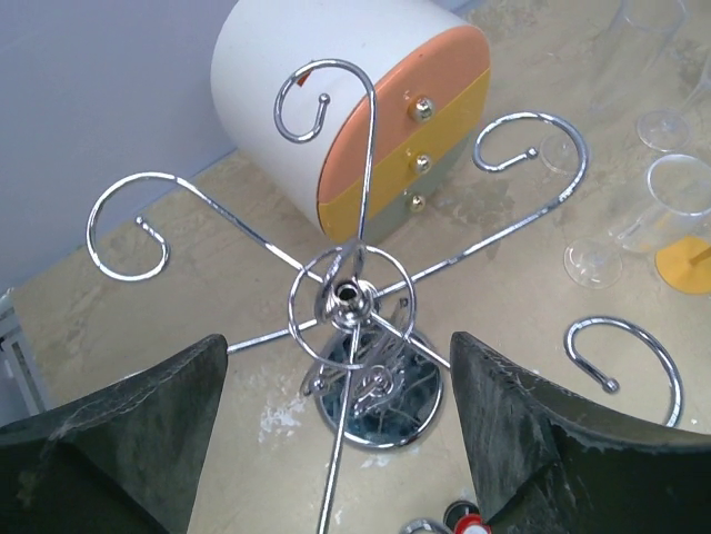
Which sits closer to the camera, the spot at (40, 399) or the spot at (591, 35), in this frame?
spot at (40, 399)
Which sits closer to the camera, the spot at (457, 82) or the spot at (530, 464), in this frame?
spot at (530, 464)
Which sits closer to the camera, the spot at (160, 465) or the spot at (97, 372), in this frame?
spot at (160, 465)
